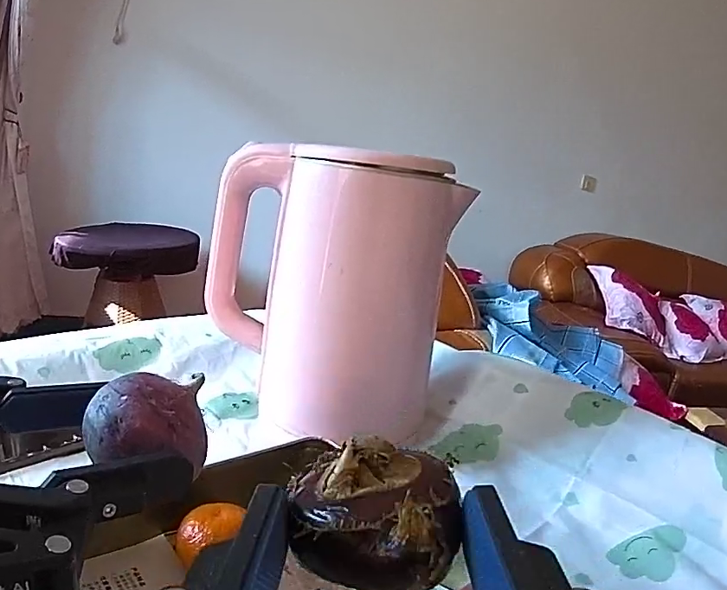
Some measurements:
Prompt: How far is it from pixel 118,191 over to pixel 656,482? Answer in metres. A rough figure will do. Leave out the unit.
Response: 2.4

Prompt: is pixel 158,169 further away than 4 metres from cam
Return a boolean.
Response: false

Prompt: ok so pixel 539,207 and pixel 279,91, which one is further away from the camera in this shot
Response: pixel 539,207

Prompt: Report the depth value at pixel 118,191. Answer in metres. A rough figure will do. Leave out the unit.
Response: 2.2

Prompt: Depth to pixel 16,203, please. Answer in metres. A rough figure will do. Leave out the unit.
Response: 1.9

